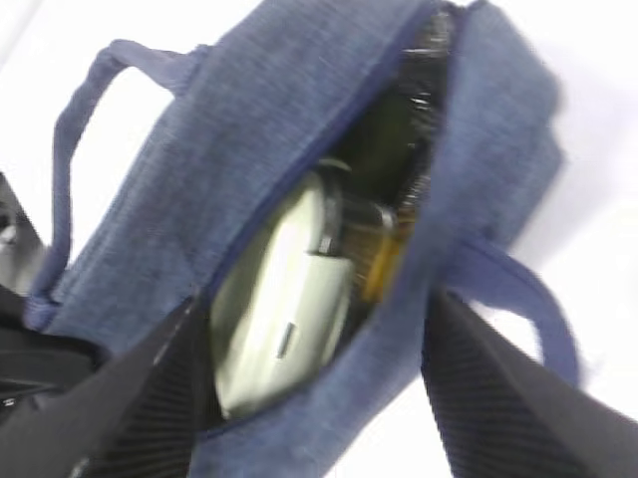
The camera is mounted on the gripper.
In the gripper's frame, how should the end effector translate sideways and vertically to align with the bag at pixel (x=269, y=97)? 0.014 metres to the left, then 0.043 metres up
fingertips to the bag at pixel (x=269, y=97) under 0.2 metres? Yes
